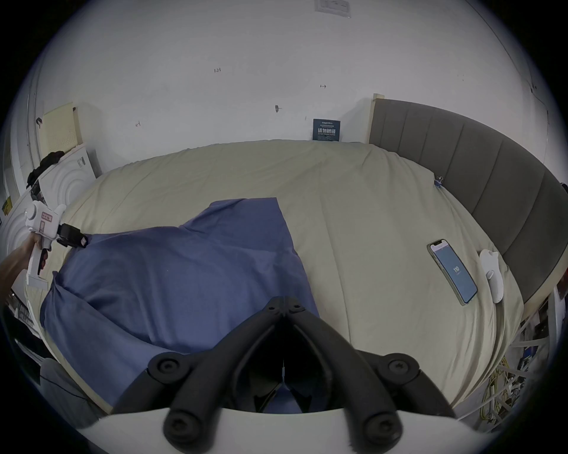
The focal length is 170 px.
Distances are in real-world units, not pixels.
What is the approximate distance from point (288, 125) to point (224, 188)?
0.738 m

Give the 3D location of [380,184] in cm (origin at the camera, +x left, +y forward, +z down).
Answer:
(-26.7, 40.8, -11.9)

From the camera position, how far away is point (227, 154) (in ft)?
2.104

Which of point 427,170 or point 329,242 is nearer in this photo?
point 329,242

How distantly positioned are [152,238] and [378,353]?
0.373 metres

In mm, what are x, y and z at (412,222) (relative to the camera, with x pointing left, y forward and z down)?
(-280, 297, -10)

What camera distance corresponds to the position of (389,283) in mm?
205

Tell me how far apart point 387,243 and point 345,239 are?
81 mm

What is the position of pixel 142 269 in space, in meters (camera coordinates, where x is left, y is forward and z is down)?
(0.216, 0.190, 0.065)

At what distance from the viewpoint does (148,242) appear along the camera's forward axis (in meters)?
0.225

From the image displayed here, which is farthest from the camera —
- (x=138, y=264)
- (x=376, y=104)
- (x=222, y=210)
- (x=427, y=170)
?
(x=376, y=104)

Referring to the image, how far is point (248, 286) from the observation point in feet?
0.639

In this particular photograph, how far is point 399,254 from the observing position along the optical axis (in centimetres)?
24.3

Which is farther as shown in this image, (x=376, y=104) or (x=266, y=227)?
(x=376, y=104)

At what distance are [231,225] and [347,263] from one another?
191 millimetres

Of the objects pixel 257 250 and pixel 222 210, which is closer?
pixel 257 250

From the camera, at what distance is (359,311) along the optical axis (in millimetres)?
181

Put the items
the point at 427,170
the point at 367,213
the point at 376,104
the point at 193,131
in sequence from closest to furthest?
the point at 367,213 → the point at 427,170 → the point at 376,104 → the point at 193,131

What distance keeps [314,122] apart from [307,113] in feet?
0.235

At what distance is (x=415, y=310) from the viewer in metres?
0.169

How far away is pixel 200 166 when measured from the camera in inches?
21.32

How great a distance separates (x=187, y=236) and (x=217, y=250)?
0.214 feet

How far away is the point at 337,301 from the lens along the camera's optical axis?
0.192 m
